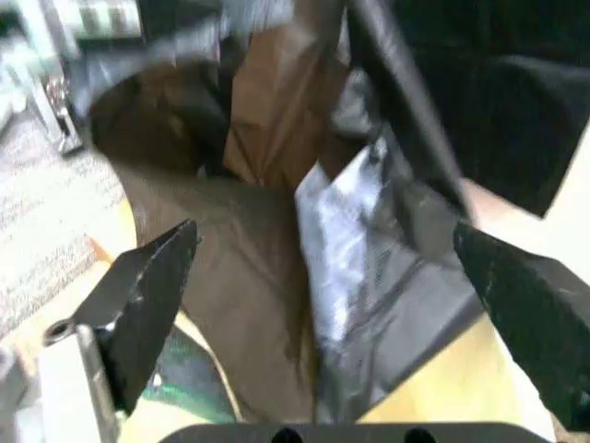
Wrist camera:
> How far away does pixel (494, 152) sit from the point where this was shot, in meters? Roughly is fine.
roughly 0.33 m
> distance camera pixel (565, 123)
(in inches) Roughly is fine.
roughly 11 in
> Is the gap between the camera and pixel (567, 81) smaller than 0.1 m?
no
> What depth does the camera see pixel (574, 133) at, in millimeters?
roughly 282 mm
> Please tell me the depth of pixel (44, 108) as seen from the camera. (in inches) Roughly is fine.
roughly 37 in
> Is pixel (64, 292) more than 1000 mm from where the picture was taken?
no
